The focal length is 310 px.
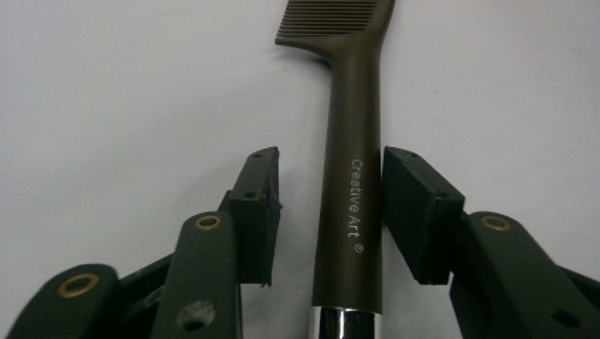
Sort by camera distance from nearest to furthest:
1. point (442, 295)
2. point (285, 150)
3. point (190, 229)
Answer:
point (190, 229) → point (442, 295) → point (285, 150)

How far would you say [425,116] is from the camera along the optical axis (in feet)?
0.42

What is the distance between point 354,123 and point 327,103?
0.04m

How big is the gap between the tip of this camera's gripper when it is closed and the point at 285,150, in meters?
0.02

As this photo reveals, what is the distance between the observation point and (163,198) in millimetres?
110

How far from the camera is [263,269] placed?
7.5 cm

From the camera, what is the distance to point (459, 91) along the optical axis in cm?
13.3

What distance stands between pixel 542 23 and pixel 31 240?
237mm

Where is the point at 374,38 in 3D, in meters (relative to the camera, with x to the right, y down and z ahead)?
(0.028, -0.050, 0.117)

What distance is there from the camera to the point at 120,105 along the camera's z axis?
127 millimetres

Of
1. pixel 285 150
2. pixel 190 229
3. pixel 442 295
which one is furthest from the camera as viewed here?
pixel 285 150

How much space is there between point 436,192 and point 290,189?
2.20 inches

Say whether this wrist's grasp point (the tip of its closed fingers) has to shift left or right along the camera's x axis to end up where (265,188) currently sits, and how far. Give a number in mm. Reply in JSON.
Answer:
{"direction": "left", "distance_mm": 18}

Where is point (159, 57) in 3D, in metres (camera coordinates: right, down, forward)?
(-0.064, -0.051, 0.139)

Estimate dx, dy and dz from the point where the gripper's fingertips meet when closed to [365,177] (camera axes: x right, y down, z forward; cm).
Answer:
(0.9, 0.0, -2.4)

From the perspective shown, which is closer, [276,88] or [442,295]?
[442,295]

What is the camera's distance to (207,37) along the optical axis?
0.14m

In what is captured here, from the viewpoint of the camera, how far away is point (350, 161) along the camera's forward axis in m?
0.09

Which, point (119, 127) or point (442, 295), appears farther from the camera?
point (119, 127)

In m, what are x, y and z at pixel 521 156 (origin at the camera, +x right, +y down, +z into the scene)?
(0.087, -0.005, 0.119)

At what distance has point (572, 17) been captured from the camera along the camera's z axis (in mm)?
152

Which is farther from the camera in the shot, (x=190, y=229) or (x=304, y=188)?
(x=304, y=188)

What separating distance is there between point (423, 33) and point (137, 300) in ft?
0.51

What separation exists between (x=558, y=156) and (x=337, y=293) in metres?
0.11

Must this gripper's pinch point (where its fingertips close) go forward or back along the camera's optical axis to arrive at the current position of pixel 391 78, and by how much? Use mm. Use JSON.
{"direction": "forward", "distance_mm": 24}

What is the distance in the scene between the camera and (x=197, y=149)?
0.12 meters

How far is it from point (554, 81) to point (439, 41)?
52 mm
